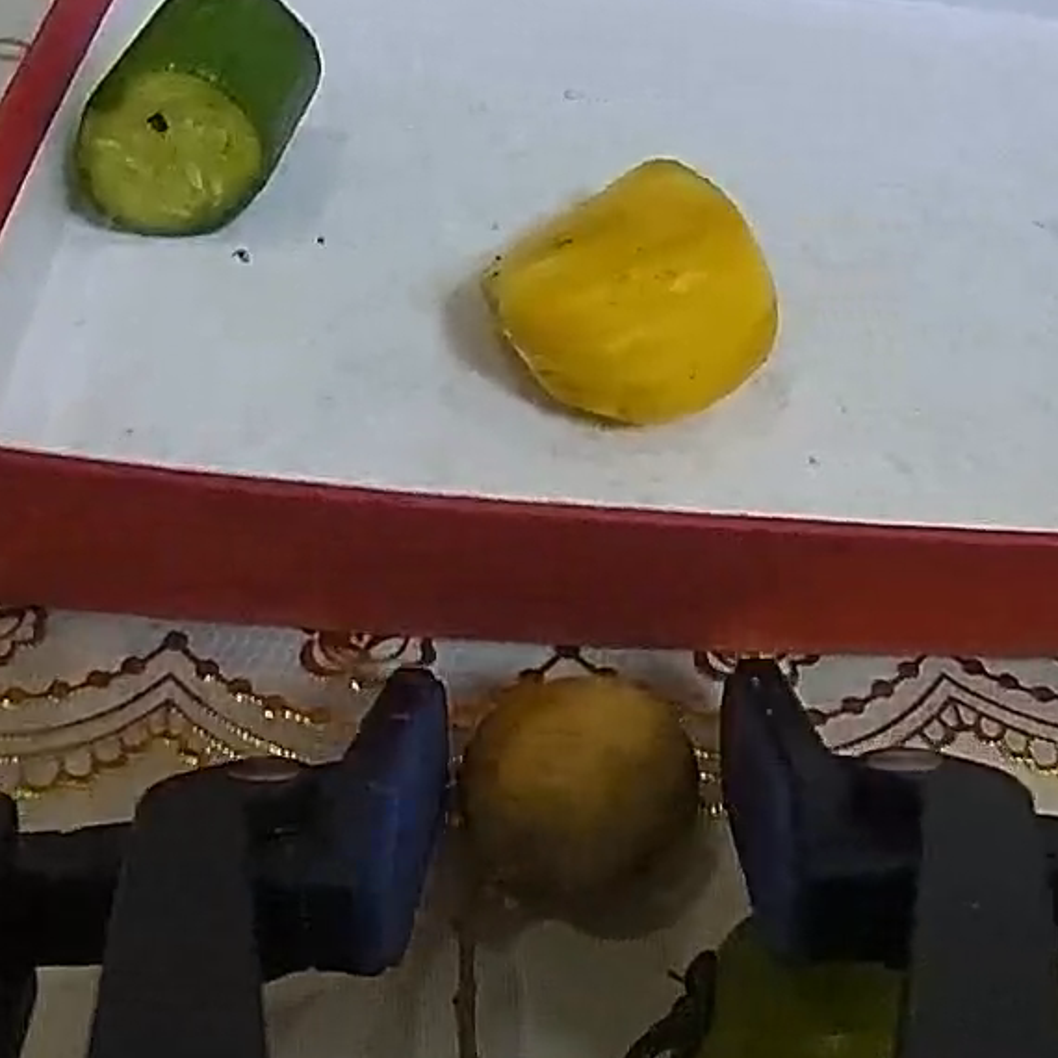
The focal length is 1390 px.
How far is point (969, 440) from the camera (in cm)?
21.5
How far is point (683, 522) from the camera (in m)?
0.157
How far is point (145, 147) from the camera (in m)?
0.214
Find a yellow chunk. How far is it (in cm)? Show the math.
Location: (641, 305)
Opposite edges: (529, 373), (754, 237)
Span in the image = sqrt((754 - 529)^2 + (373 - 237)^2) = 263 px
Actual span ≈ 3.9 cm
Distance from the camera = focal length * actual span / span in the image = 1390 * 3.9 / 263 = 20.6 cm
